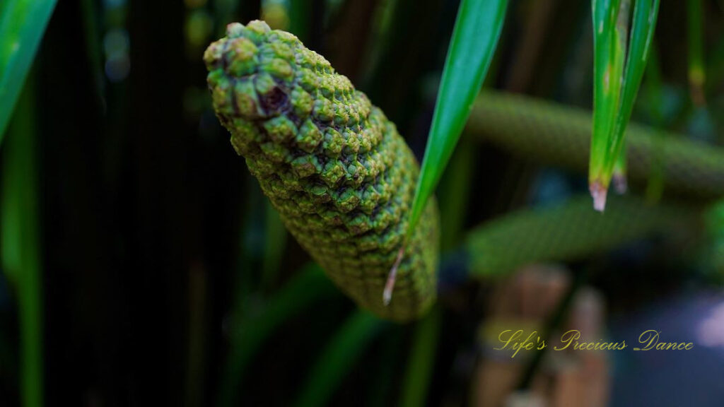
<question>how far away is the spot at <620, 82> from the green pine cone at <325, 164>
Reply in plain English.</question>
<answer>The 3D distance between the green pine cone at <325, 164> and the spot at <620, 82> comes to 13.7 cm.</answer>
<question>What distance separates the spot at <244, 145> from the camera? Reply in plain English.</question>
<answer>From the viewpoint of this photo, the spot at <244, 145> is 32.2 cm away.</answer>
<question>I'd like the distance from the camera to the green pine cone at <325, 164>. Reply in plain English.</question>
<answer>The green pine cone at <325, 164> is at a depth of 33.7 cm.</answer>
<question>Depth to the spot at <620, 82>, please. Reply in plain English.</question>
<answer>The distance between the lens and the spot at <620, 82> is 37.3 cm.</answer>
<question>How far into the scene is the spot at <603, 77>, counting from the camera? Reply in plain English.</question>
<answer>By my estimate, the spot at <603, 77> is 37.0 cm from the camera.</answer>
